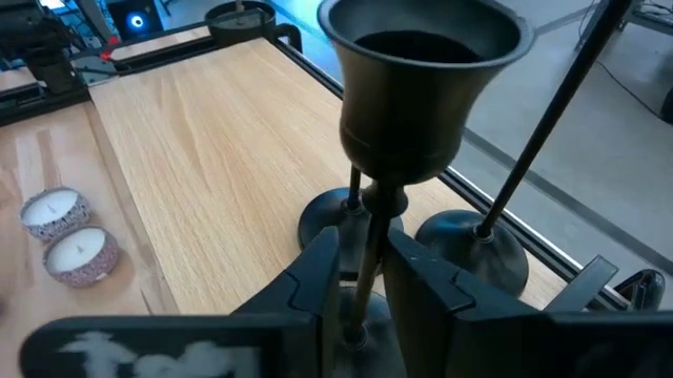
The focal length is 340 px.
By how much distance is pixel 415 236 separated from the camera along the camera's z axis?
0.720 feet

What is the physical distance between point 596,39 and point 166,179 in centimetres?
26.1

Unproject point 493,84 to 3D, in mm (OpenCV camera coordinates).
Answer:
(1028, -672, 2206)

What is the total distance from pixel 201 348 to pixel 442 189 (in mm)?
240

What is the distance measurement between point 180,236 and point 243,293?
0.202 feet

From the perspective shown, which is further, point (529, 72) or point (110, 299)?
point (529, 72)

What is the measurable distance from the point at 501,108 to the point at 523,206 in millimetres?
754

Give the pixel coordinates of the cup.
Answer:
(422, 63)

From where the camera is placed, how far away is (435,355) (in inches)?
2.65

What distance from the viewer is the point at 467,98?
72 millimetres

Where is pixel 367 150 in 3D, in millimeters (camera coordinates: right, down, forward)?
(8, -9, 86)

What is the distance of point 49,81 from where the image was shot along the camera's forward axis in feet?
1.744

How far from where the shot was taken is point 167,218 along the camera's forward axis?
0.232 m

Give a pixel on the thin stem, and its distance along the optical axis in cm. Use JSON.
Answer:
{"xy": [370, 258], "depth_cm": 11.3}

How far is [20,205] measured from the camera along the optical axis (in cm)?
42.1

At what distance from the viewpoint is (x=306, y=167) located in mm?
266

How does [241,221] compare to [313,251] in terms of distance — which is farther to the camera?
[241,221]

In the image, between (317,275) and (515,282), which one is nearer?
(317,275)

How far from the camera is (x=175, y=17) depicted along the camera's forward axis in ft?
8.742
